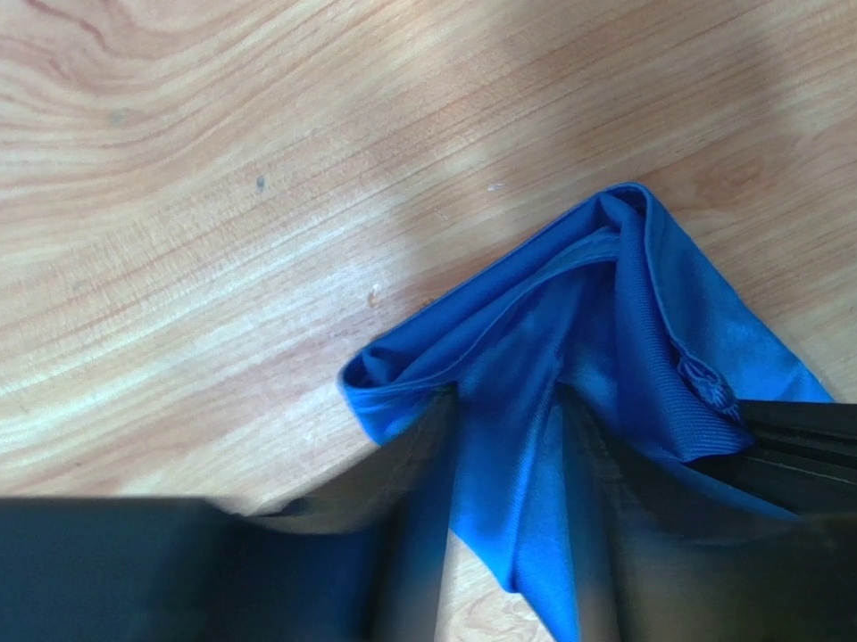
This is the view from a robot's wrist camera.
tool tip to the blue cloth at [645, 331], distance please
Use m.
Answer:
0.046
